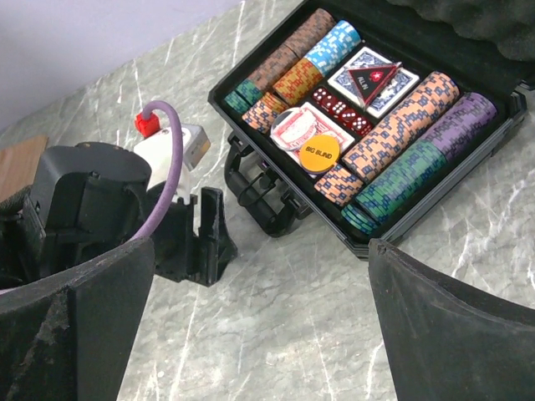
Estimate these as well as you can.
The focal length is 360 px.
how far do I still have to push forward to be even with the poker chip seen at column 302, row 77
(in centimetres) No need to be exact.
33 centimetres along the approach axis.
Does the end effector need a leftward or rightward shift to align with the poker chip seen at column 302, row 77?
For the poker chip seen at column 302, row 77, it's right.
